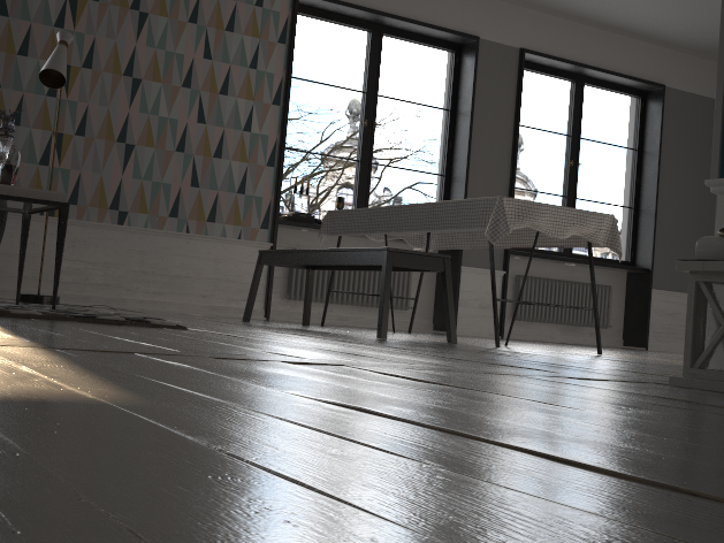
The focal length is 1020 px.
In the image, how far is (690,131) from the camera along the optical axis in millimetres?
10303

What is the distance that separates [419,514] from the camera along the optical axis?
62 cm

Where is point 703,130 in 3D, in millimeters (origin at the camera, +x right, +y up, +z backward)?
(3484, 1440, -10408)

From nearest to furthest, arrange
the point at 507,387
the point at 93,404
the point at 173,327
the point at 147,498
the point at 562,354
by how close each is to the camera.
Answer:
the point at 147,498, the point at 93,404, the point at 507,387, the point at 173,327, the point at 562,354

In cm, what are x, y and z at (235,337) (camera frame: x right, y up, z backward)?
(-42, -22, -339)

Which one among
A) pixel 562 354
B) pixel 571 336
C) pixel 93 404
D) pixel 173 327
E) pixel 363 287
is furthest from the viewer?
pixel 571 336

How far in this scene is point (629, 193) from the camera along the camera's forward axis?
10.4 m

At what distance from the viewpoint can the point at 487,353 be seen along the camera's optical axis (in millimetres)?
4078

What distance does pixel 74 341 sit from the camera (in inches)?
89.0

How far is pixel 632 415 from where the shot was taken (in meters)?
1.55

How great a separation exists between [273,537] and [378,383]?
1.25 metres

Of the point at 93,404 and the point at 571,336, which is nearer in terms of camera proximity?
the point at 93,404

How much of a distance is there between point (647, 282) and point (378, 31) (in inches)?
145

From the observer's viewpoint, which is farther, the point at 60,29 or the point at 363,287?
the point at 363,287

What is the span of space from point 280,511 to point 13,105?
6879mm

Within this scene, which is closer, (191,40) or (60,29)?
(60,29)

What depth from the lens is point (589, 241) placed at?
5678 millimetres

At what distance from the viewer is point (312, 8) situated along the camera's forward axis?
833 centimetres

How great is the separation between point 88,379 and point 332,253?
4.26 meters

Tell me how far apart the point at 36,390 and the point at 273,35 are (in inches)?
279

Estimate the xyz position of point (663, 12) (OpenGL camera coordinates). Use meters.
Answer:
(2.67, 2.30, -9.00)

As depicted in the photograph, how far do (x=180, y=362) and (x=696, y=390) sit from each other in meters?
1.34

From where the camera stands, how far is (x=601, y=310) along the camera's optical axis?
9.95 m
